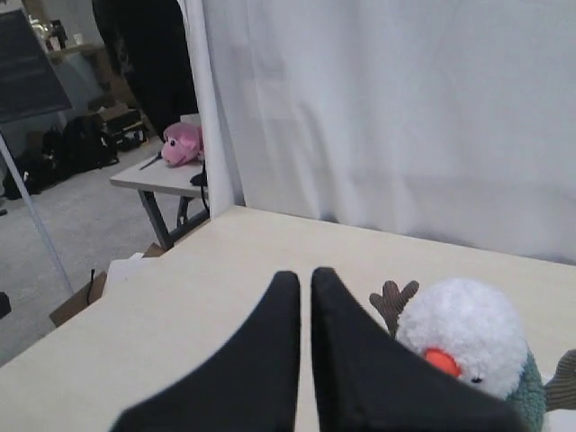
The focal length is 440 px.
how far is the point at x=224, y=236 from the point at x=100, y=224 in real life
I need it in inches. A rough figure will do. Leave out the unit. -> 100
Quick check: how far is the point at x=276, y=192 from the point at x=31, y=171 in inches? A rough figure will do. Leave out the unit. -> 159
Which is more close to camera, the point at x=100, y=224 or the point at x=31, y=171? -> point at x=100, y=224
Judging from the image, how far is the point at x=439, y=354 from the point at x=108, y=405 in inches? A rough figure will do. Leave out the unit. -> 18
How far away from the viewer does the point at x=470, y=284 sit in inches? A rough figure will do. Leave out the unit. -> 15
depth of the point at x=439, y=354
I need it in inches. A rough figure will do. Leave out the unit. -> 14
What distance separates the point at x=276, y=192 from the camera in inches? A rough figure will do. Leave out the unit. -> 40
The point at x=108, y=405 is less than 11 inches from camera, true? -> no
